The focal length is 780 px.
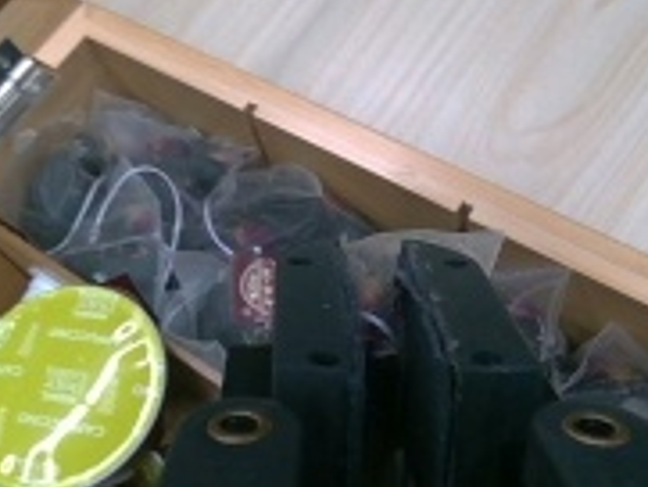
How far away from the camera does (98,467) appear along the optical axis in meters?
0.169

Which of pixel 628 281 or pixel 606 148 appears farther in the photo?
pixel 606 148

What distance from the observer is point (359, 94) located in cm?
31.3

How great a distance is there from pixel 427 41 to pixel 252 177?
13.7 centimetres

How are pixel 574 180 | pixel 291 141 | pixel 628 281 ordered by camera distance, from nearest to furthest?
pixel 628 281 → pixel 291 141 → pixel 574 180

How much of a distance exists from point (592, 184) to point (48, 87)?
0.187 m

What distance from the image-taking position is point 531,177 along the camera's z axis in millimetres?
281

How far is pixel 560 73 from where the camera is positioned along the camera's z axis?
0.990ft

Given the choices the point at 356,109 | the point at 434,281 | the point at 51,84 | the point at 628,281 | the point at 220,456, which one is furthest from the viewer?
the point at 356,109

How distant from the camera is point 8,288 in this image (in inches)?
10.46

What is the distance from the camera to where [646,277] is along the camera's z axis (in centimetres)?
17.9

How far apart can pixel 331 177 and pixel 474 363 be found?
147 mm

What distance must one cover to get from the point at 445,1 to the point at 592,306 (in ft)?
0.603

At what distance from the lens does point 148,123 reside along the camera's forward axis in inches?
9.38

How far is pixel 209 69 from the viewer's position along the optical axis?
23.4cm

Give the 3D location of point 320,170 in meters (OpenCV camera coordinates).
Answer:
(-0.001, -0.021, 0.223)

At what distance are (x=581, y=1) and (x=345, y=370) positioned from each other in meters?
0.281

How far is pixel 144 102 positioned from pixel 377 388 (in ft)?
0.621

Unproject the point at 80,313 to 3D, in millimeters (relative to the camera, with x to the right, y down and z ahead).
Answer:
(-60, 17, 189)

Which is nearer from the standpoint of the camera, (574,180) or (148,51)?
(148,51)

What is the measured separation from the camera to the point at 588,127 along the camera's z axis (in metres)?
0.288

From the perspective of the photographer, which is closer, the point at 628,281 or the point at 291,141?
the point at 628,281

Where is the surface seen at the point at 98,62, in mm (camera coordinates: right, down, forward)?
(-75, -60, 258)
